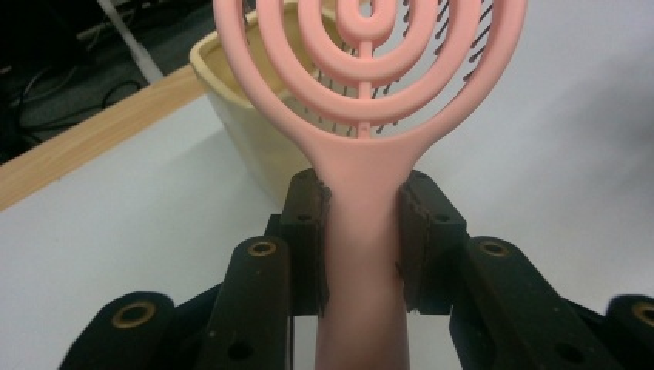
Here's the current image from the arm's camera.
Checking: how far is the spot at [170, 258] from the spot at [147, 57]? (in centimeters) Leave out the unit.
151.9
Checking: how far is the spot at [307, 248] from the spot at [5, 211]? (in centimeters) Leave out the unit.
35.8
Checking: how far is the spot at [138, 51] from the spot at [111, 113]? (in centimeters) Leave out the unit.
130.7
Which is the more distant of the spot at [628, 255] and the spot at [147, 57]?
spot at [147, 57]
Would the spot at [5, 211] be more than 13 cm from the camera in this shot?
Yes
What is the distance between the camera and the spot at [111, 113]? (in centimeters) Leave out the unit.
38.1
